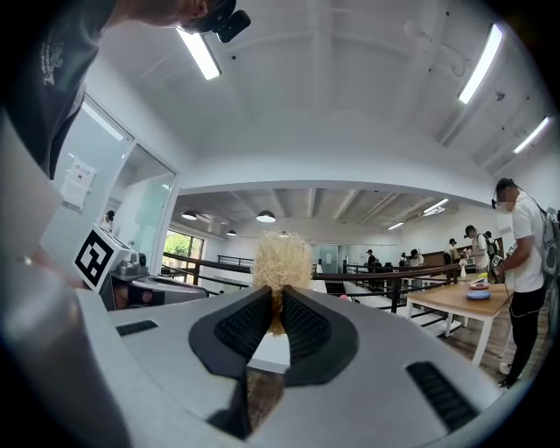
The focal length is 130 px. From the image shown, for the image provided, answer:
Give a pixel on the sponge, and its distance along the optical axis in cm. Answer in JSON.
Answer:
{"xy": [282, 262], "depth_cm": 11.1}

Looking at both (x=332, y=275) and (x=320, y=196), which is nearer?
(x=332, y=275)

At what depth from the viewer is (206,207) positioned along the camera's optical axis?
247.54 inches

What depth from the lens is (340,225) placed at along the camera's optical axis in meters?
6.593

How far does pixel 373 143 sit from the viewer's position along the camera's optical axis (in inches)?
69.80

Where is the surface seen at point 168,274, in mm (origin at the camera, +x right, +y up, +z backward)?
(-5043, -2315, -4698)

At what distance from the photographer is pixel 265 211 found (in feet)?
11.564

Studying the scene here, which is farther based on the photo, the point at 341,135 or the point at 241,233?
the point at 241,233

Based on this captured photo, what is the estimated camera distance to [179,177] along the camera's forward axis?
2055 mm

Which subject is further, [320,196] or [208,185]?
[320,196]

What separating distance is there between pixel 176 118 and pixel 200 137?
2.331 ft

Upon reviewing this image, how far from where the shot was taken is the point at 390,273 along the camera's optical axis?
1267mm

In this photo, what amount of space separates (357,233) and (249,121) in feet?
21.930

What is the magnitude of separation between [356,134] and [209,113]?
2.882m

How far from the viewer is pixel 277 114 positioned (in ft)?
7.184

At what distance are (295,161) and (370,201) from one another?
4.688 metres

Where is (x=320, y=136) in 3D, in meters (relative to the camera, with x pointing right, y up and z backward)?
(0.679, 1.453, -1.954)

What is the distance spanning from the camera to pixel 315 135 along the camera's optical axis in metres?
1.983
